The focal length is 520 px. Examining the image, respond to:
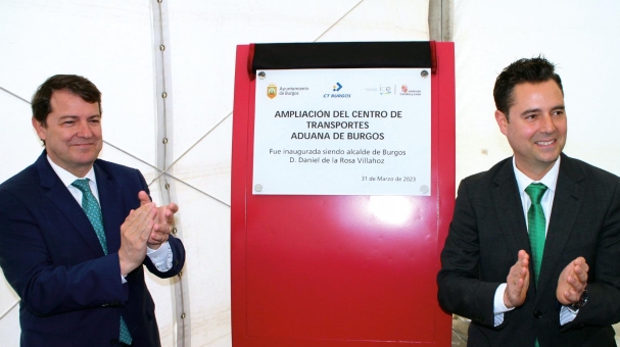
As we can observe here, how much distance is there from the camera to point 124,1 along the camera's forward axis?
2.30 metres

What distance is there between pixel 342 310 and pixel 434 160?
61 centimetres

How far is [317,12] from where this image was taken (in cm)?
314

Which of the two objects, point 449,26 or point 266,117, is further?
point 449,26

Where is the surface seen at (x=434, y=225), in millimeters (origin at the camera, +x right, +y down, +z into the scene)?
(425, 176, 1757)

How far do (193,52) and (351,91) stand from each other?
3.58ft

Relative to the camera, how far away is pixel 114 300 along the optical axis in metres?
1.45

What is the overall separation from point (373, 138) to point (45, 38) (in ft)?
4.46

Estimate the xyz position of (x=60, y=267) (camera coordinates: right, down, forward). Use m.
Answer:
(-0.69, 0.26, 1.44)

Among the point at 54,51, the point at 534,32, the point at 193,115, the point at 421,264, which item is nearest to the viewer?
the point at 421,264

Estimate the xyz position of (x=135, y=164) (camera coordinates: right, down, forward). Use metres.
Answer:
(-0.81, -0.04, 2.41)

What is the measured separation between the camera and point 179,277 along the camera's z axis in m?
2.59

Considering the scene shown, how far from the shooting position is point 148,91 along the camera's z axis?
2.41 meters

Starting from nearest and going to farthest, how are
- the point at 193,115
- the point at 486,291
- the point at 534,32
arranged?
1. the point at 486,291
2. the point at 193,115
3. the point at 534,32

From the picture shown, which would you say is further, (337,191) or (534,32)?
(534,32)

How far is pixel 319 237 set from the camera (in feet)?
5.88

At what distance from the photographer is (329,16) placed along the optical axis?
127 inches

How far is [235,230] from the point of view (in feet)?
5.99

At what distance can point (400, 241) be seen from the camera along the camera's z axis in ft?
5.82

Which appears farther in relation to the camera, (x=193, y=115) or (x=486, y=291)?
(x=193, y=115)

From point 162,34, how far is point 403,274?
61.8 inches

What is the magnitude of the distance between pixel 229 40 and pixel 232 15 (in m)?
0.13

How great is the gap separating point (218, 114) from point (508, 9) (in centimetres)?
231
